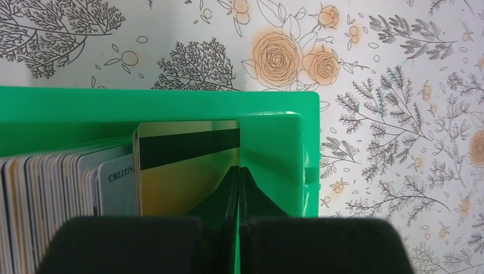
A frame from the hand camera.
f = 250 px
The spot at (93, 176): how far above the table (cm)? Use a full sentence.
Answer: Relative to the table, the height of the spot at (93, 176) is 8.2 centimeters.
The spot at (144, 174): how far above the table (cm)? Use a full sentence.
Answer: The spot at (144, 174) is 6.2 centimeters above the table.
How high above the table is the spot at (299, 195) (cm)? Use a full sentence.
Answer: Measured up from the table, the spot at (299, 195) is at 7.5 centimeters.
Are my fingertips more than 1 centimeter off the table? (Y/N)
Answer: Y
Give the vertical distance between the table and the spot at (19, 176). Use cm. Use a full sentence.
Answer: Measured up from the table, the spot at (19, 176) is at 8.3 centimeters.
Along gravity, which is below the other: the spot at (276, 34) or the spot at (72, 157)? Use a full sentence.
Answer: The one that's lower is the spot at (276, 34).
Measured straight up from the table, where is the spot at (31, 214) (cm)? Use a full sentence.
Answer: Measured up from the table, the spot at (31, 214) is at 8.2 centimeters.
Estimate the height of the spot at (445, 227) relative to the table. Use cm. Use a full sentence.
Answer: Relative to the table, the height of the spot at (445, 227) is 0.0 centimeters.
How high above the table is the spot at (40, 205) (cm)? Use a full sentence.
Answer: The spot at (40, 205) is 8.2 centimeters above the table.
